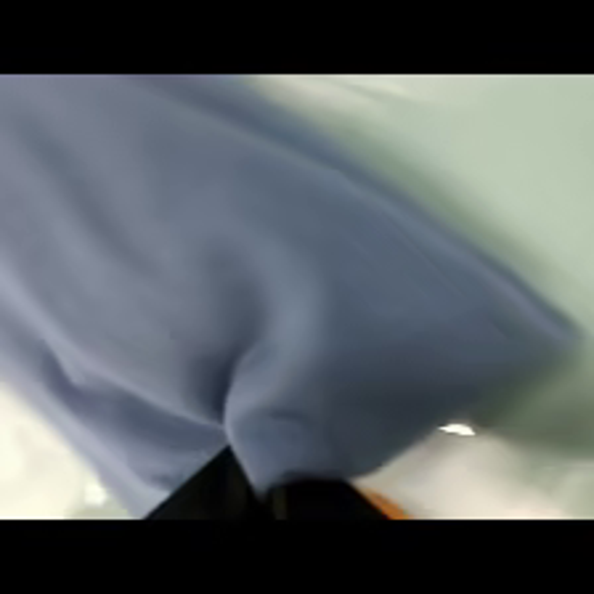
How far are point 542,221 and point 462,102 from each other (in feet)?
0.09

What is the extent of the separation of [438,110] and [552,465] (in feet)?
0.27

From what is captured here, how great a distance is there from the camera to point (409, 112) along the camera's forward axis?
0.384 feet

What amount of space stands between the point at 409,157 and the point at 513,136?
2.2 cm

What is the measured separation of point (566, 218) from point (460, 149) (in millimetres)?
23

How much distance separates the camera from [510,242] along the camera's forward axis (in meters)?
0.12

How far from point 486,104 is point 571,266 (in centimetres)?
3.3

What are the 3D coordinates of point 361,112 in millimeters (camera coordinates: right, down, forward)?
(21, -44, 124)

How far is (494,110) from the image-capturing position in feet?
0.34

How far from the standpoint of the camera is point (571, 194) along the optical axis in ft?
0.34

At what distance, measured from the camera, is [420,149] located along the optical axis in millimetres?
119

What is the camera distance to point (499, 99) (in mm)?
105

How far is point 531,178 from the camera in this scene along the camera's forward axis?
0.349ft

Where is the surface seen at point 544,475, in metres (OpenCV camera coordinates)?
(0.065, 0.033, 0.139)

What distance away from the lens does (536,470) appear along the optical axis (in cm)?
14.0

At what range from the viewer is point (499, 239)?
119 mm

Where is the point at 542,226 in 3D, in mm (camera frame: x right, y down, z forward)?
(52, -19, 111)
